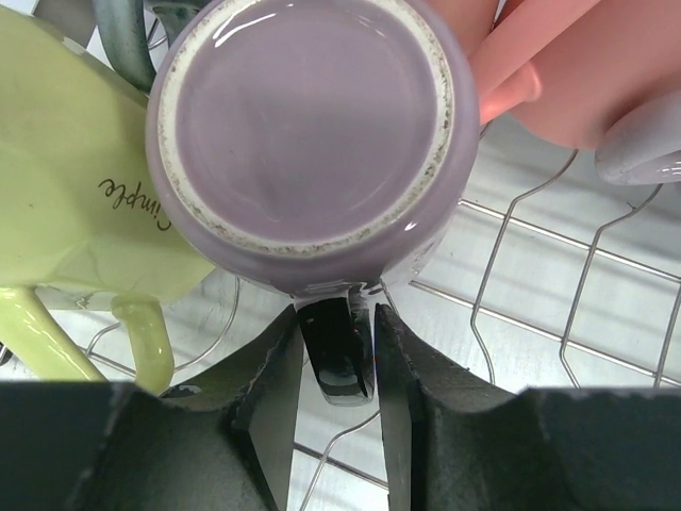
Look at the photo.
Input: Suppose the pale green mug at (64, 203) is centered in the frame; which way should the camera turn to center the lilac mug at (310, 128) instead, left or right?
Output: right
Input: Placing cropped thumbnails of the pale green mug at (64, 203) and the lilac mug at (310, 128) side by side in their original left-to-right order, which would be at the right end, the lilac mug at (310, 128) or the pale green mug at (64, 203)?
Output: the lilac mug
